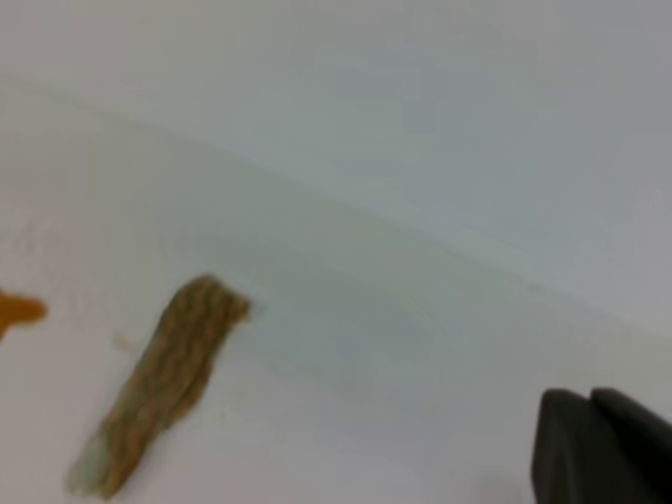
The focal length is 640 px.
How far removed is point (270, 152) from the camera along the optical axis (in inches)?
23.47

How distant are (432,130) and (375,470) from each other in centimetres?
26.8

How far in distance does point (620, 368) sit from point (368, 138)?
0.287m

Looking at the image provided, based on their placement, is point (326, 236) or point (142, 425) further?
point (326, 236)

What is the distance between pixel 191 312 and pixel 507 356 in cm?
26.1

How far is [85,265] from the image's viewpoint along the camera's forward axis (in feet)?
1.624

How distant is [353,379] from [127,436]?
171 mm

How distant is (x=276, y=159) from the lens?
0.600 meters

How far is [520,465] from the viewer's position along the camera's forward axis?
463 millimetres

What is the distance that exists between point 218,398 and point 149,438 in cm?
6.1

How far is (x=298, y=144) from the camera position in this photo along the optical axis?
1.908 feet

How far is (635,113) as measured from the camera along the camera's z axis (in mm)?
472

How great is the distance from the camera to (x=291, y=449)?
1.471ft

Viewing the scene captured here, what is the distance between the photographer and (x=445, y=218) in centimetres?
58.8

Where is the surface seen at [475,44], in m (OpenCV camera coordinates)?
(0.107, -0.161, 0.457)

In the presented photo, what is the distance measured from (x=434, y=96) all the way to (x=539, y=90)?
76mm

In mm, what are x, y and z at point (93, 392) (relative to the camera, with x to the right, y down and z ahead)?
(-155, 82, 433)

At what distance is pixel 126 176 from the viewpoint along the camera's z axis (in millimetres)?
572

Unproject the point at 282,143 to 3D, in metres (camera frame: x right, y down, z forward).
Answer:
(-0.038, -0.116, 0.579)
